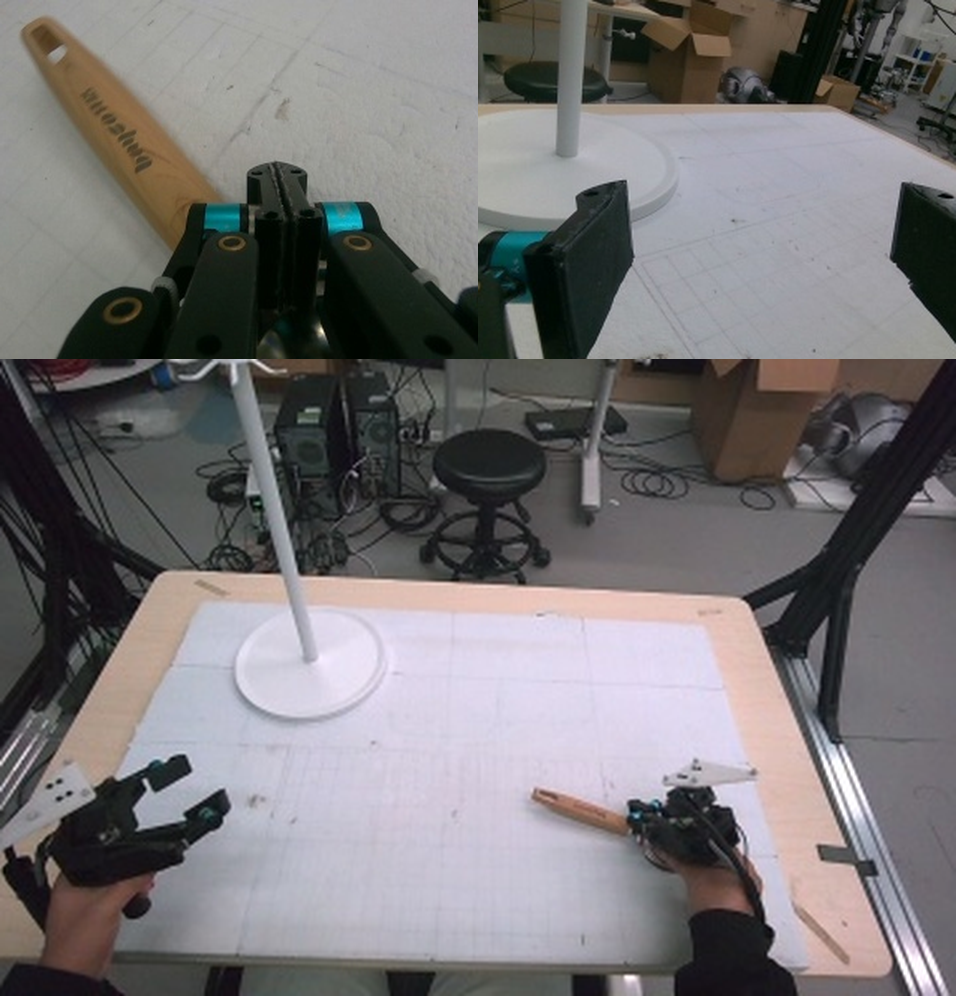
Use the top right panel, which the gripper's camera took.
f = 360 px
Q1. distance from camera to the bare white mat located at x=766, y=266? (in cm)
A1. 27.7 cm

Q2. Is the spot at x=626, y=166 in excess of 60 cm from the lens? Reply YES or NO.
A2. NO

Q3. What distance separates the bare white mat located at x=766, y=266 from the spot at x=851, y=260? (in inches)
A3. 3.3 in

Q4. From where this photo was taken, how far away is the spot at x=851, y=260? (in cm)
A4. 30.7 cm

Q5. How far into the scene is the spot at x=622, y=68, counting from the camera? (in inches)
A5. 104.3 in

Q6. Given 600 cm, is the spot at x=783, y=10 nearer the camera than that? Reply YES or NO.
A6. YES

